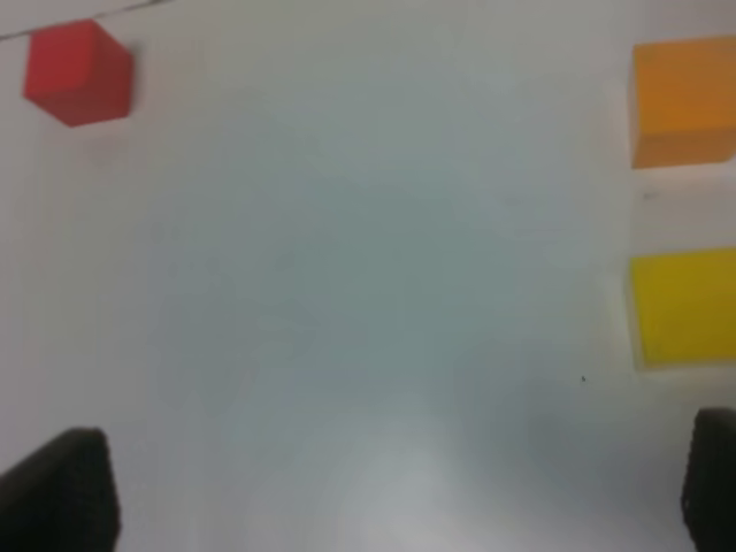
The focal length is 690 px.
Is the loose orange cube at (x=683, y=100) offset to the left relative to the end effector?
No.

On the screen, which way vertically is the loose yellow cube at (x=683, y=305) from the loose orange cube at (x=683, y=100)? Up or down?
down

Toward the loose orange cube at (x=683, y=100): must the loose red cube at (x=78, y=71) shift left or right in the frame?
right

Say the robot moves its gripper 8 cm forward in the direction it's pointing. Would the fingertips end up past where they'd be level with the loose orange cube at (x=683, y=100)?
No.

Which way — left or right — should the gripper slide to line up with the loose yellow cube at (x=683, y=305)?
right

